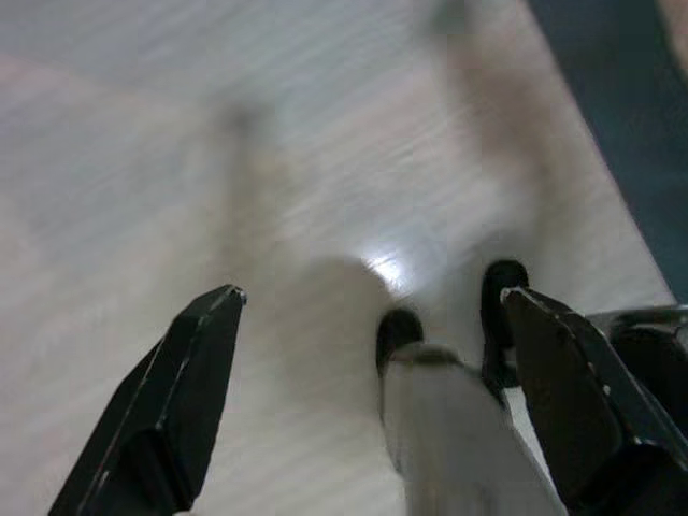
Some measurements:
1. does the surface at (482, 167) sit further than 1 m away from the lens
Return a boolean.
false
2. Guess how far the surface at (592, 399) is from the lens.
0.07 m
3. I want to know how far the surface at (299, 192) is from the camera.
0.63 m
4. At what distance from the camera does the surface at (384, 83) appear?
0.64 m
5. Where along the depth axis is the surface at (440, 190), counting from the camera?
0.63 m
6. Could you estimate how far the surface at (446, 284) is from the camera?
0.62 m
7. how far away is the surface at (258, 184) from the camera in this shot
0.63 m
